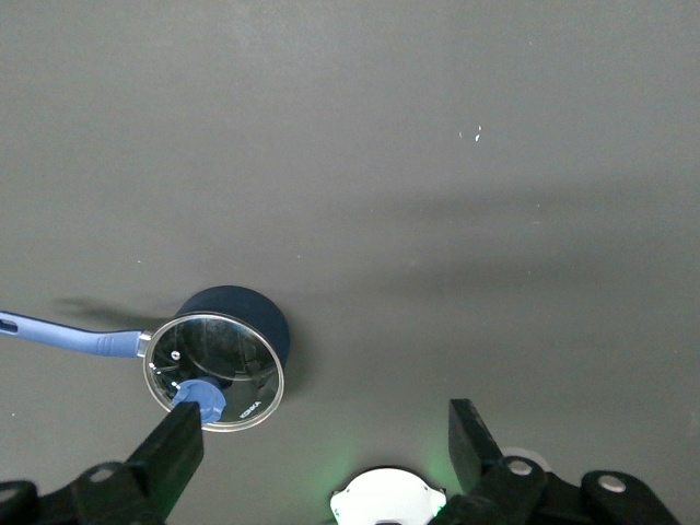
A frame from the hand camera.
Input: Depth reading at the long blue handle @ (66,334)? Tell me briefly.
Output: Depth: 48.9 centimeters.
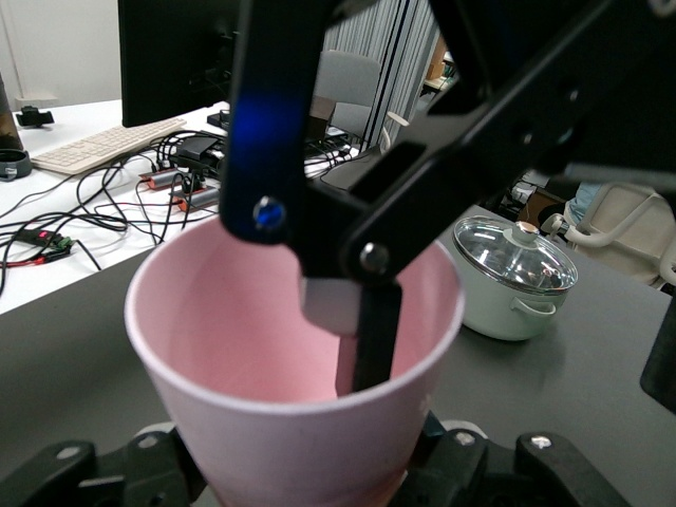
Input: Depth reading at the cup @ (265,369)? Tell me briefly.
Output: Depth: 15.0 centimeters.
